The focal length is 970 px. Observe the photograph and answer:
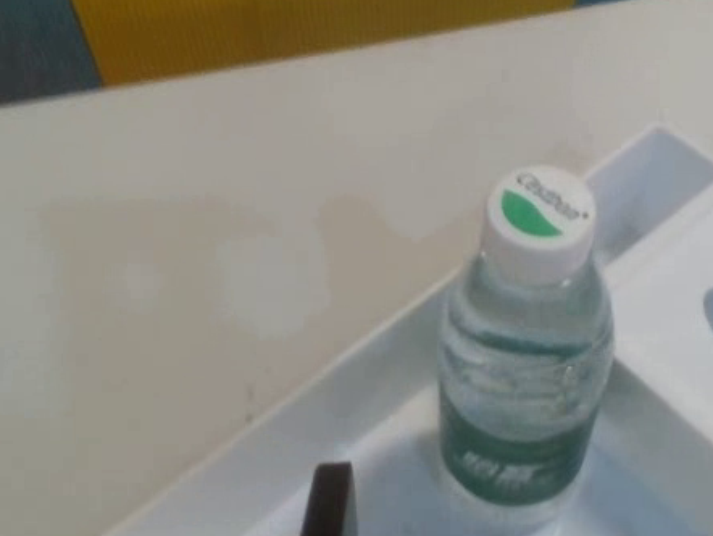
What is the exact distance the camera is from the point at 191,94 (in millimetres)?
586

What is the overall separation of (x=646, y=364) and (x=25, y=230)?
33.4cm

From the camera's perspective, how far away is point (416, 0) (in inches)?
36.67

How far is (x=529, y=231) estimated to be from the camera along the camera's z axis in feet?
0.896

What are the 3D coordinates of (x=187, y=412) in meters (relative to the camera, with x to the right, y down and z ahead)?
(-0.079, 0.068, 0.460)

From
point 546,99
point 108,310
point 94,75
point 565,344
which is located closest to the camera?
point 565,344

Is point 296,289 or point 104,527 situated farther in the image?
point 296,289

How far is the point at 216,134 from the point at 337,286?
0.130m

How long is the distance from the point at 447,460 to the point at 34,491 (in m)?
0.190

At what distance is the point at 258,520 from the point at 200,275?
0.142 m

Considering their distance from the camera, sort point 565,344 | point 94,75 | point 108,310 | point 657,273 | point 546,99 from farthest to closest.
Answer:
1. point 94,75
2. point 546,99
3. point 108,310
4. point 657,273
5. point 565,344

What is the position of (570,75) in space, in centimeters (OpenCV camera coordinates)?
(12.6, -11.3, 57.9)

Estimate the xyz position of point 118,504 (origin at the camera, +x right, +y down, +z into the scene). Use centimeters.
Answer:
(-10.6, 10.5, 43.4)

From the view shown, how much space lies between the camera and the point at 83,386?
1.549ft

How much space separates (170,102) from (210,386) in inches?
7.72

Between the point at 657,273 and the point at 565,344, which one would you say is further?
the point at 657,273

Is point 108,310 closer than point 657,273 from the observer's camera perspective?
No

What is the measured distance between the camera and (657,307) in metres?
0.389

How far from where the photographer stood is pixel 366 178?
0.540 metres

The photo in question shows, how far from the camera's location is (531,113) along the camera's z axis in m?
0.562

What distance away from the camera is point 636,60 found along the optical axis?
0.583m

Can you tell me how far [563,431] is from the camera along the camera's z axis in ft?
1.099

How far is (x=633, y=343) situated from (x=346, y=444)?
135mm
